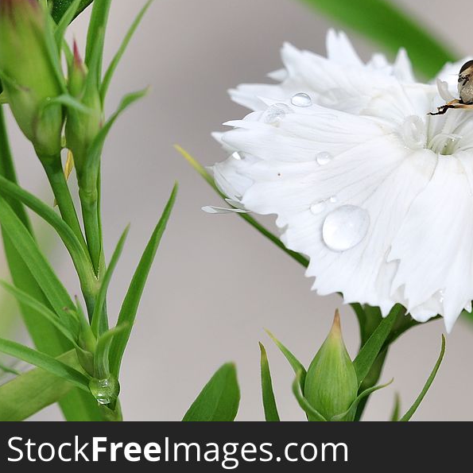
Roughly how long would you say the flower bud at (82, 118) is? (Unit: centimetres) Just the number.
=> 1.1
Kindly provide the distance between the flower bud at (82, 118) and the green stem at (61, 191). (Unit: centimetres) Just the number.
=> 0.6
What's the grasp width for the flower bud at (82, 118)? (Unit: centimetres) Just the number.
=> 0.3
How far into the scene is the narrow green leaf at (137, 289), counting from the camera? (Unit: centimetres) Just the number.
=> 9.5
